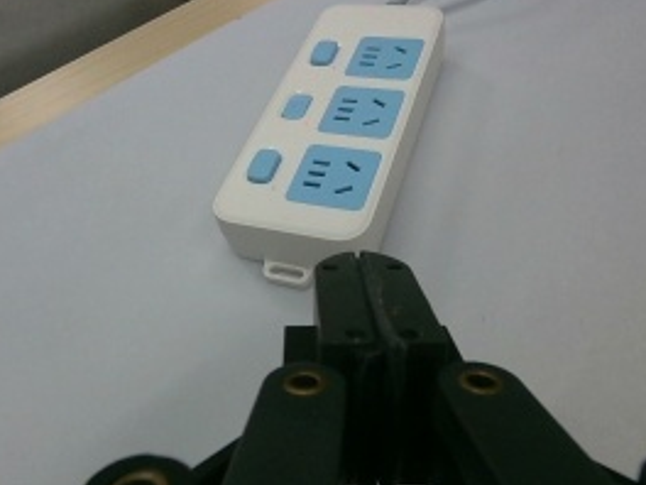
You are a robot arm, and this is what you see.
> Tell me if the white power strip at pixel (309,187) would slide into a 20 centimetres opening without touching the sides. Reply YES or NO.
YES
